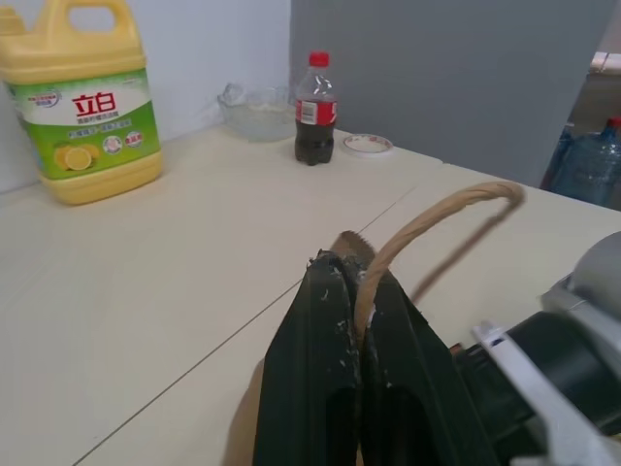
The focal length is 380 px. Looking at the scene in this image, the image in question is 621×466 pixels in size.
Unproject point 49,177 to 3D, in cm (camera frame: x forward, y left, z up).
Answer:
(42.8, 29.5, 6.5)

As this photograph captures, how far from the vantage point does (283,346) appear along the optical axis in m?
0.064

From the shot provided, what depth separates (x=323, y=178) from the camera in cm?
55.3

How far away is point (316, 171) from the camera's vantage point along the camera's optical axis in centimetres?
57.1

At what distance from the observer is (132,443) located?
0.767 ft

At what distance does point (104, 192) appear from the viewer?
1.537ft

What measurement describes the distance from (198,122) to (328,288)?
0.668m

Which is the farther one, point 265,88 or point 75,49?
point 265,88

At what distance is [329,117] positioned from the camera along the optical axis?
1.786ft

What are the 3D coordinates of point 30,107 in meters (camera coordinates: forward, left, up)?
(0.384, 0.284, 0.130)

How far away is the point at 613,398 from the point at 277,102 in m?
0.681

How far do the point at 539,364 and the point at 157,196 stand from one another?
0.456 meters

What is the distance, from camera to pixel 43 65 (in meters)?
0.374

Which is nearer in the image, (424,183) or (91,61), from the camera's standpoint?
(91,61)

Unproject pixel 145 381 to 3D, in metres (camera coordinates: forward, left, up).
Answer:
(0.269, 0.117, -0.104)

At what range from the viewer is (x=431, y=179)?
0.562 metres

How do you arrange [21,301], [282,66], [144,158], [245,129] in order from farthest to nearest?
[282,66], [245,129], [144,158], [21,301]

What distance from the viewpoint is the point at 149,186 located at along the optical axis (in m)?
0.508

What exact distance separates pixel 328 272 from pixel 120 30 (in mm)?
468

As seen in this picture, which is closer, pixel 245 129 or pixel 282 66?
pixel 245 129

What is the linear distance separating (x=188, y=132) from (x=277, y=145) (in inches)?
6.36

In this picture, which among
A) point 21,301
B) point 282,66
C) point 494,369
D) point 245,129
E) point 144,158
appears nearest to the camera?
point 494,369
